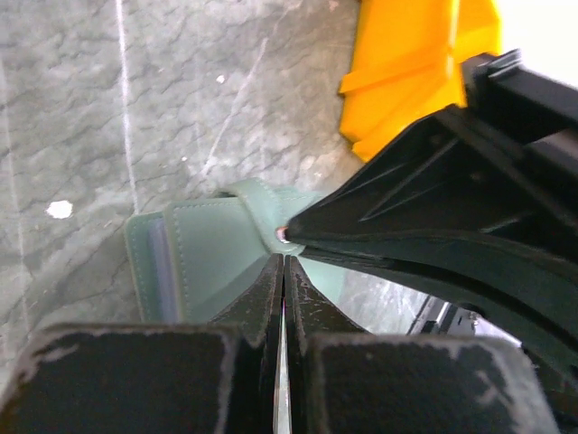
The table at column 135, row 108 — depth?
A: 14.5 centimetres
B: 28.1 centimetres
A

Please report the distance between the lens and the spot at column 524, row 156.
A: 10.0 centimetres
B: 2.5 centimetres
C: 5.0 centimetres
A

Tell me if the spot at column 536, row 313 is farther away than the spot at column 103, row 157.
A: No
B: Yes
A

What's the camera's distance to the spot at column 248, row 126?
A: 19.1 centimetres
B: 89.4 centimetres
C: 41.3 centimetres
D: 8.8 centimetres
A

Does the spot at column 450, row 185 appear deeper in the image than the spot at column 494, row 284?
A: Yes
B: No
A

What distance is there between the spot at column 450, row 185 and the table at column 135, row 108?
A: 24.4 centimetres
B: 46.2 centimetres
C: 12.9 centimetres
C

Depth of the spot at column 225, row 67 from the viewer?
A: 26.6 centimetres
B: 18.0 centimetres
B

